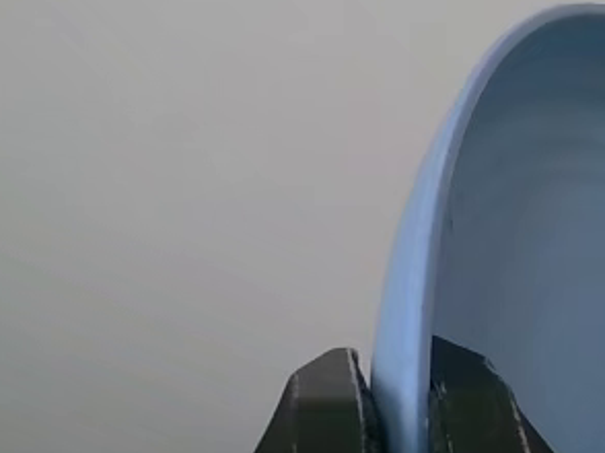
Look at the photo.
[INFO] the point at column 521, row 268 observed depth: 14.2 cm
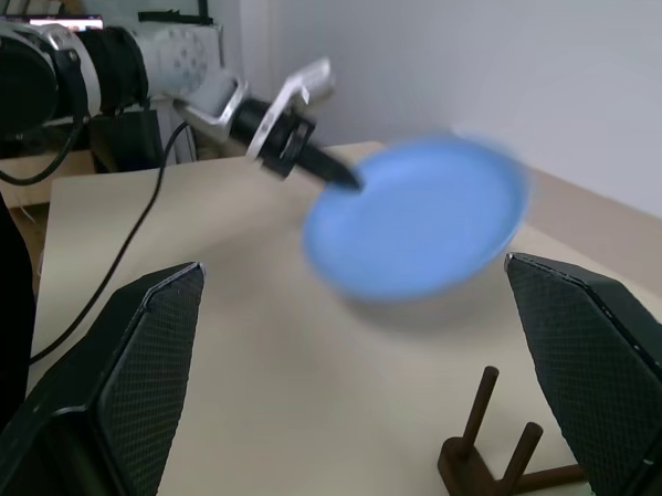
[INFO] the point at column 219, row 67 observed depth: 38.3 cm
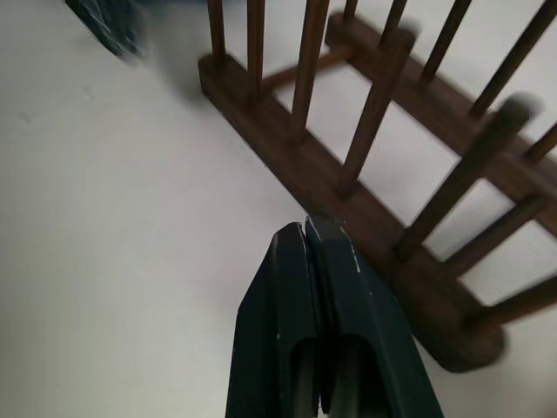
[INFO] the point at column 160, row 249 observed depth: 16.7 cm
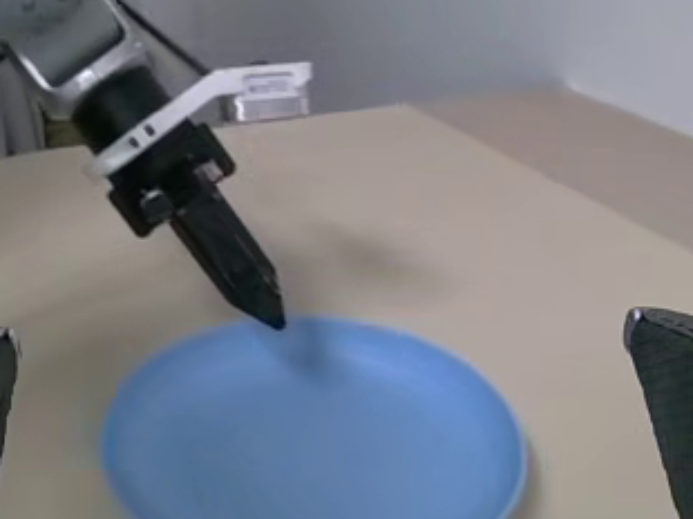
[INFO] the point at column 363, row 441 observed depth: 40.8 cm
